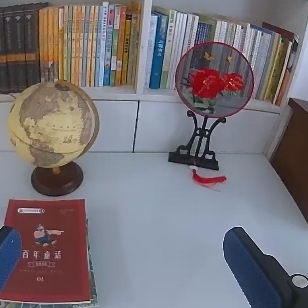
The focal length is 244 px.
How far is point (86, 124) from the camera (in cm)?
50.9
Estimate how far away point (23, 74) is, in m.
0.586
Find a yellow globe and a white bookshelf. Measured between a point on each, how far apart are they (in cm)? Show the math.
Yellow globe: pixel (54, 132), depth ≈ 45.8 cm
White bookshelf: pixel (147, 12), depth ≈ 49.6 cm
Offset across the image ≈ 34.7 cm
Depth offset = 49.6 - 45.8 = 3.8 cm
Distance = √(offset across the image² + depth offset²) = √(34.7² + 3.8²) = 34.9 cm
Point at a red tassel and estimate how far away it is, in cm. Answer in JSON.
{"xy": [208, 180], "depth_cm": 66.9}
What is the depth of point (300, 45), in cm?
53.9
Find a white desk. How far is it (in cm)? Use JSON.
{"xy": [162, 291], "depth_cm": 42.1}
